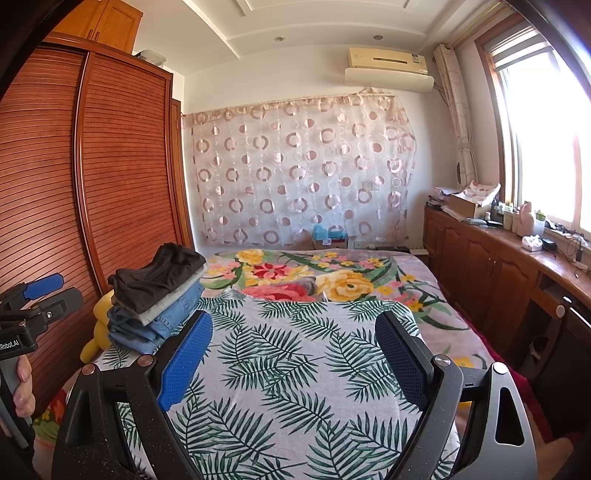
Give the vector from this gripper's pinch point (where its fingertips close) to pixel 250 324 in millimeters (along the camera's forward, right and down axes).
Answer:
(423, -104, 126)

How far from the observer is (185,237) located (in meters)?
1.520

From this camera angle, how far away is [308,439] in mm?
257

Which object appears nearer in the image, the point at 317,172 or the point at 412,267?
the point at 412,267

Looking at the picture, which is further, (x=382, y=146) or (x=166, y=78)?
(x=382, y=146)

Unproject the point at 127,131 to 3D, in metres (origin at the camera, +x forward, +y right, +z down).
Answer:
(0.828, -0.824, -0.624)

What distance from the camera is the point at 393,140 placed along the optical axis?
1.826 meters

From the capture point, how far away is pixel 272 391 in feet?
1.156

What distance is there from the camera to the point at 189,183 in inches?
89.49

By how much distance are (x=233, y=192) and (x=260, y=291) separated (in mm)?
1380

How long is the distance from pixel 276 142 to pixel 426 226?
1.609m

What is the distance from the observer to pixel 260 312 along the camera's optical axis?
59.7 centimetres

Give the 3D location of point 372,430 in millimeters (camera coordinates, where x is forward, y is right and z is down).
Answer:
(259, 114, 251)

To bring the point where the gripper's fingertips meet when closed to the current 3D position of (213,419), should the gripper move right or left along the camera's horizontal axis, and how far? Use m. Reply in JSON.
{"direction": "left", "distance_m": 0.126}

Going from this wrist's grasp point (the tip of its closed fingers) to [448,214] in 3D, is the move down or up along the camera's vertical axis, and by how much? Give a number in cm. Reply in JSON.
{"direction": "up", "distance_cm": 38.7}

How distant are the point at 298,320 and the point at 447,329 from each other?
66.6 cm

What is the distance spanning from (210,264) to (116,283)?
1.110 m

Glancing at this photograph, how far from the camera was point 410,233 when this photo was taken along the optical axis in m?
2.090

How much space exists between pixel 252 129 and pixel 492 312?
7.952 ft

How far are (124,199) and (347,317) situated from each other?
1.095 metres

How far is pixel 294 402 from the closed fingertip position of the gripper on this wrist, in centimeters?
27.9

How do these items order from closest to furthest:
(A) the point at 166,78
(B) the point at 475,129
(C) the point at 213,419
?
1. (C) the point at 213,419
2. (A) the point at 166,78
3. (B) the point at 475,129

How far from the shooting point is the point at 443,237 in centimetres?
165.2

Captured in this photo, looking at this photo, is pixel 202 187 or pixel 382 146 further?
pixel 202 187

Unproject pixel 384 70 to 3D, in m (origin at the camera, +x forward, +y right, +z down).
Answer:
(1.398, 0.761, -1.555)

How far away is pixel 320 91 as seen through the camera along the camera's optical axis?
5.795 ft

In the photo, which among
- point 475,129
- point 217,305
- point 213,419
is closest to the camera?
point 213,419
